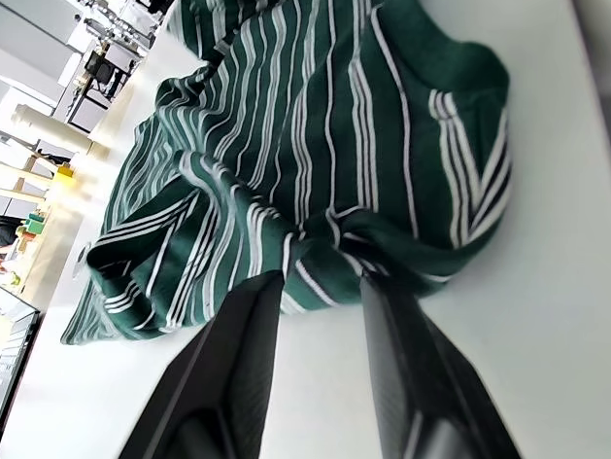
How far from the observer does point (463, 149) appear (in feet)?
0.346

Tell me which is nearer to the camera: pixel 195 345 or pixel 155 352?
pixel 195 345

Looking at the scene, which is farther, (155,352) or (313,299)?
(155,352)

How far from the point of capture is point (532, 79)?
0.339 feet

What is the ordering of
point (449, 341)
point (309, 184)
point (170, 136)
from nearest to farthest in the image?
point (449, 341) < point (309, 184) < point (170, 136)

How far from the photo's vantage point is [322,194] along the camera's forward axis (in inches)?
5.64

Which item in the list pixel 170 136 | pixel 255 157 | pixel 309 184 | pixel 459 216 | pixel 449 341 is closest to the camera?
pixel 449 341

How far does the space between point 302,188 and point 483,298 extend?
9.6cm

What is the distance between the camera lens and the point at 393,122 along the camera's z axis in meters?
0.128

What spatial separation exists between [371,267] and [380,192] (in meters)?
0.039

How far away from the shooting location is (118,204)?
38.8 cm

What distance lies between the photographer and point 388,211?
4.53 inches

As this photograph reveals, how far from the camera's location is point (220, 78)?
0.298m

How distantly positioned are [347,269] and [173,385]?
0.061 metres

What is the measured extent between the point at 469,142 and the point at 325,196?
62 mm

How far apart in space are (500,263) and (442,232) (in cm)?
1.9

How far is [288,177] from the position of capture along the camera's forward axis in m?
0.166

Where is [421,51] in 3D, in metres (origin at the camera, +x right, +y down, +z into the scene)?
(0.050, -0.077, 0.132)

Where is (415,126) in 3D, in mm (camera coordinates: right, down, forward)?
(44, -41, 121)

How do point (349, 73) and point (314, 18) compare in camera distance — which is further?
point (314, 18)

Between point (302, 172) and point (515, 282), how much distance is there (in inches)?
4.23

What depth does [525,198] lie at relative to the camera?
9.2cm

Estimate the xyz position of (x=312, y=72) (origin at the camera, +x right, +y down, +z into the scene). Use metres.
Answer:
(0.004, -0.096, 0.187)
